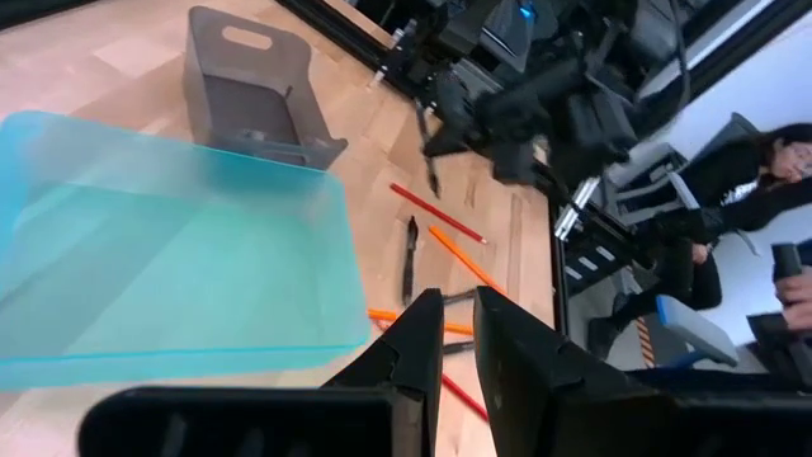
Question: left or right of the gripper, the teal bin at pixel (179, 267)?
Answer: Should be left.

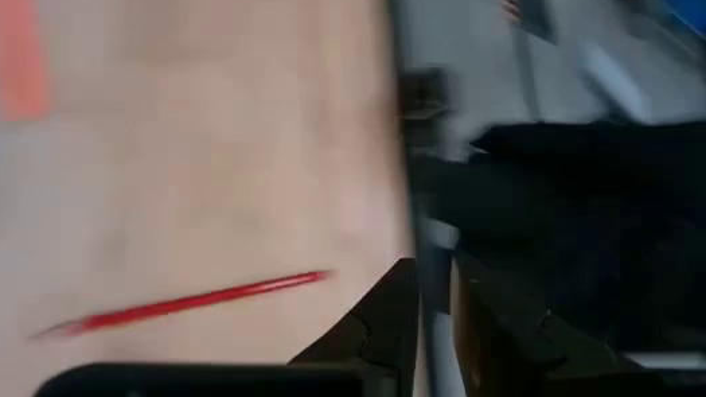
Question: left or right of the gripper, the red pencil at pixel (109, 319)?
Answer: Should be left.

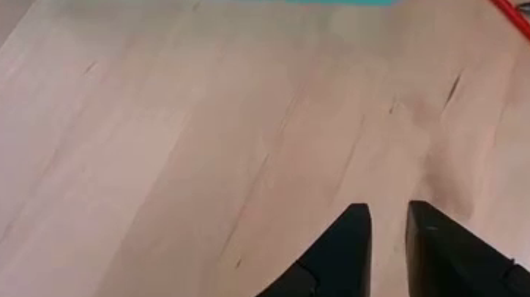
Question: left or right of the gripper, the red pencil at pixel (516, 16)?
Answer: Should be right.

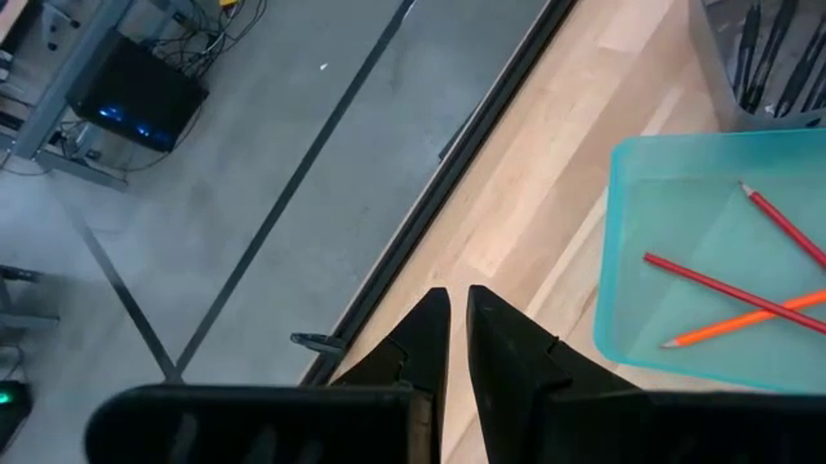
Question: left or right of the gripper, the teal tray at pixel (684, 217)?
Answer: Should be right.

